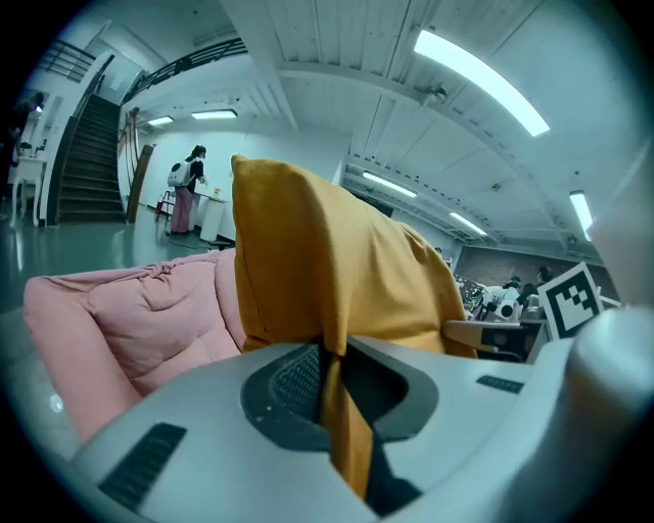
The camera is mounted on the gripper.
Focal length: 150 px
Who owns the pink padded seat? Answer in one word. Unknown
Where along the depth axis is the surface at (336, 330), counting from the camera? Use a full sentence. The distance from the camera to the surface at (336, 330) is 0.08 metres.
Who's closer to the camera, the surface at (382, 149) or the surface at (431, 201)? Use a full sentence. Weighing the surface at (382, 149) against the surface at (431, 201) for camera distance, the nearer is the surface at (382, 149).
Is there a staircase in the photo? Yes, there is.
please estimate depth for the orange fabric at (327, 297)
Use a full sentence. The orange fabric at (327, 297) appears at a camera distance of 0.09 metres.
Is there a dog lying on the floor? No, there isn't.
